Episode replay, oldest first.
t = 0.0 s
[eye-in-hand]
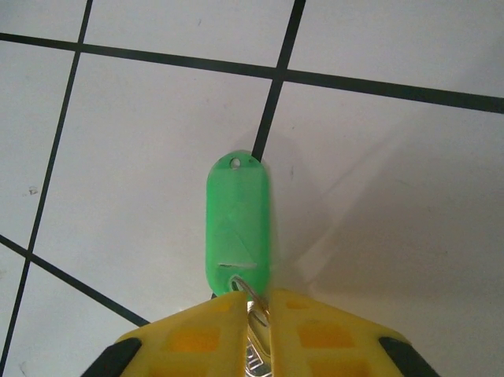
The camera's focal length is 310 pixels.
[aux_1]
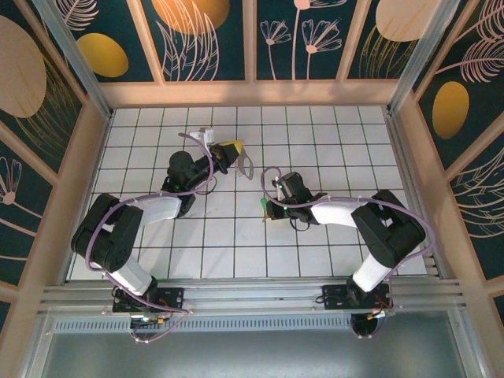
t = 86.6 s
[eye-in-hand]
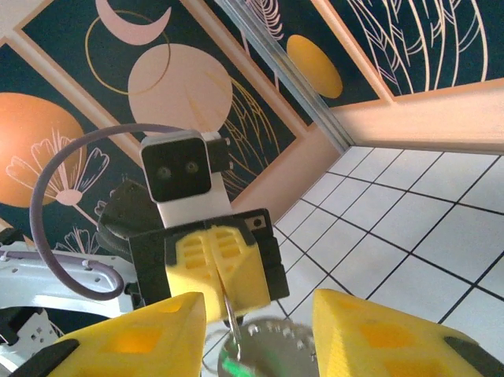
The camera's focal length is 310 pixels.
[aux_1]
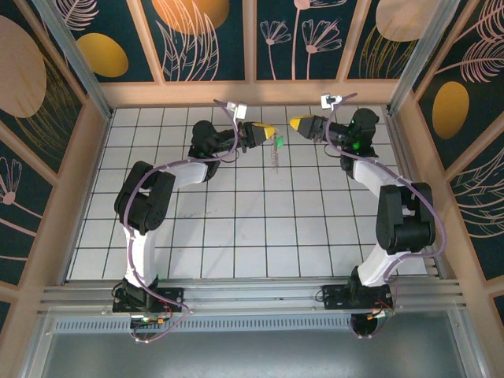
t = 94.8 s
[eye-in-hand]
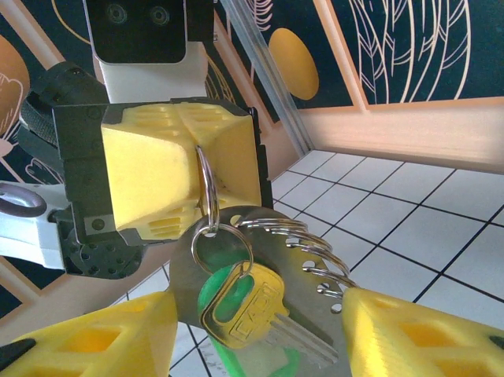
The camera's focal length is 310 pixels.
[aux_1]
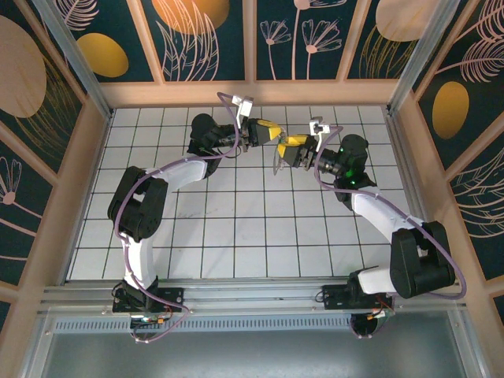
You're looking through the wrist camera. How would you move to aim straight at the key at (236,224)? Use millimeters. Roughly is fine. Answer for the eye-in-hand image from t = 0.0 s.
left 7 millimetres, up 18 millimetres
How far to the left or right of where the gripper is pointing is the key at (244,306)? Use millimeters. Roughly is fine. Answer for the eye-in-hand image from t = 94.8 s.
left 4 millimetres
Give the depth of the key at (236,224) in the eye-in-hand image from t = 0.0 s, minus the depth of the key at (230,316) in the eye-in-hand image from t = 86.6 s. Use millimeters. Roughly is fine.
-37 millimetres
